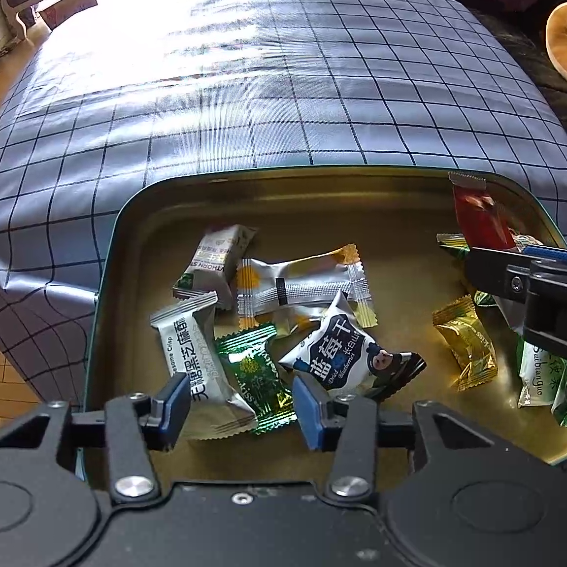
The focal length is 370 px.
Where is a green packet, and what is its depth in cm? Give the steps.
Position in the image: (241, 351)
Opposite edges: (243, 330), (274, 428)
Span in pixels = sqrt((274 - 243)^2 + (428 - 330)^2) = 103 px
True span: about 5.4 cm
Distance from the camera = focal length * true span / span in pixels = 370 * 5.4 / 103 = 19.4 cm
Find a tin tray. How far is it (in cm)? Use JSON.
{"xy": [304, 211], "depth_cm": 23.7}
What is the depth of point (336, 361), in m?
0.164
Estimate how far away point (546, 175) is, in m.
0.245
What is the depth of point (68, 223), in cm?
25.3
